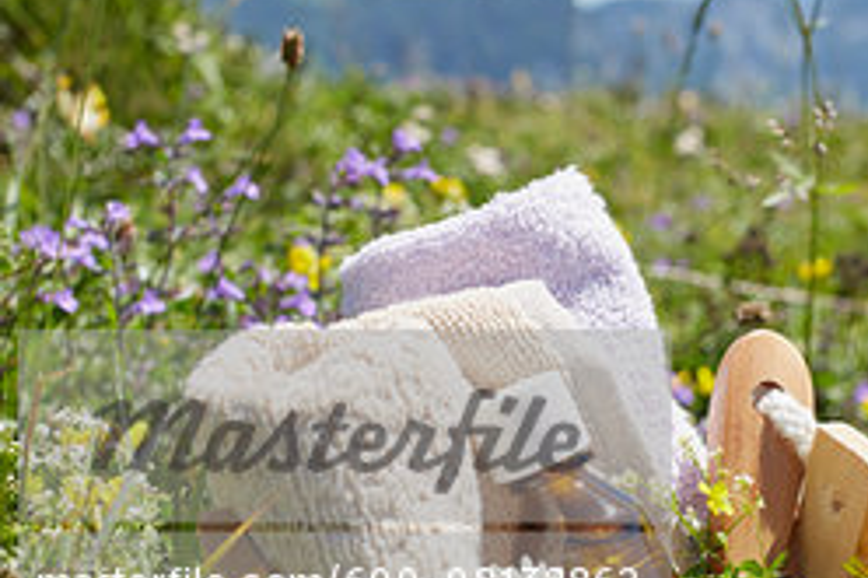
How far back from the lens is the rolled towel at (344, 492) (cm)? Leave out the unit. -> 51.1
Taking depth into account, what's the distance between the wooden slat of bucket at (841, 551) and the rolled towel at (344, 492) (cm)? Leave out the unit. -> 15.9
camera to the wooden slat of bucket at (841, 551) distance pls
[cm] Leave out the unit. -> 57.1
